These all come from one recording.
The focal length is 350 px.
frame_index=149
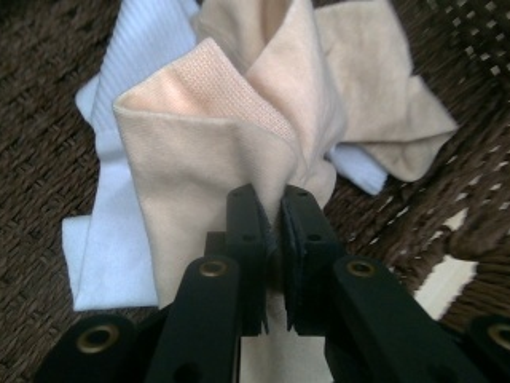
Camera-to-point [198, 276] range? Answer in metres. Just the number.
0.070
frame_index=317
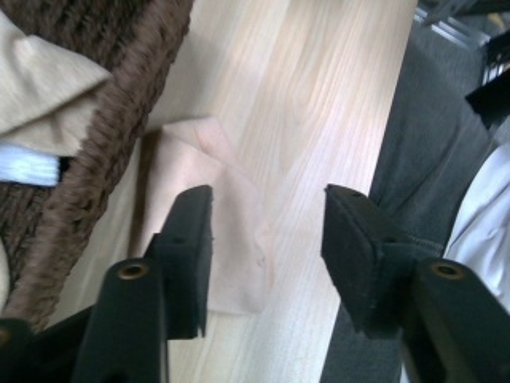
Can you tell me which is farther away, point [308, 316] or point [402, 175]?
point [402, 175]
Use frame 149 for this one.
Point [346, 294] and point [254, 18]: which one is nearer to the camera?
point [346, 294]
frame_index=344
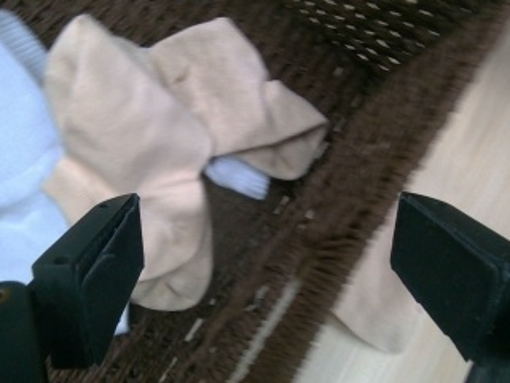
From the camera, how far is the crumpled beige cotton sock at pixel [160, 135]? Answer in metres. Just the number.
0.180
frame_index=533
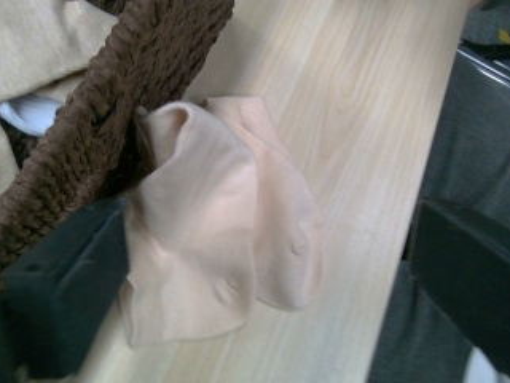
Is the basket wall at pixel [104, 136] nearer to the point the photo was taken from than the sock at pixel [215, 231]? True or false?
true
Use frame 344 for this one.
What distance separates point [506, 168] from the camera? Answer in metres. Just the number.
0.293
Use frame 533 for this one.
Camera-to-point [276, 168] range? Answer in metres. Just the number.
0.214
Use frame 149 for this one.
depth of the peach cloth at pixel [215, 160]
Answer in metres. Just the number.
0.117
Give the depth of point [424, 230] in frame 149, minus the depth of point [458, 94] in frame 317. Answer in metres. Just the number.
-0.201
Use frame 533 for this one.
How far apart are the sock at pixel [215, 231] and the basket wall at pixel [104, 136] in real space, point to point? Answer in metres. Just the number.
0.101
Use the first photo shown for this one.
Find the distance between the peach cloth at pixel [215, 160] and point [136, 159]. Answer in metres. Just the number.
0.027
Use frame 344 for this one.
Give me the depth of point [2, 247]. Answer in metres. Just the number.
0.183
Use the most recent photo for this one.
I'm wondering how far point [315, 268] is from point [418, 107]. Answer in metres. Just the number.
0.144
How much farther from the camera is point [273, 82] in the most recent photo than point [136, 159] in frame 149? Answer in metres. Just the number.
0.115
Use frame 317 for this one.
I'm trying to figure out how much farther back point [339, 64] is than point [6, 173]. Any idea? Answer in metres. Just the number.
0.099
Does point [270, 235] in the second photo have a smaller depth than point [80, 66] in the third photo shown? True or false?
false
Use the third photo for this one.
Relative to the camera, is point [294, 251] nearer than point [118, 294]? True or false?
false
